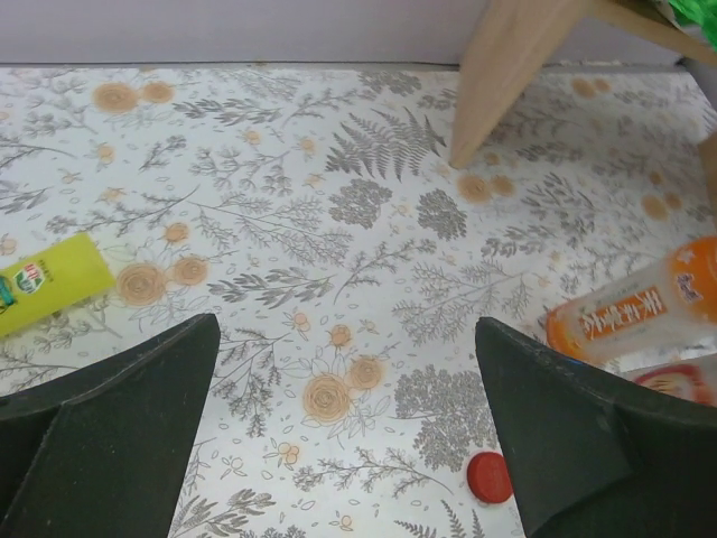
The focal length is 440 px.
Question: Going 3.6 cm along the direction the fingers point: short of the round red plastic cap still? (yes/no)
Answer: No.

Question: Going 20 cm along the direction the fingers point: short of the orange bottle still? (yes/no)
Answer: No.

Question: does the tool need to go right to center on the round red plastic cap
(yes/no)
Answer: Yes.

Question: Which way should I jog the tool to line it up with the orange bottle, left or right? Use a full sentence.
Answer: Measured against the claw, the orange bottle lies right.

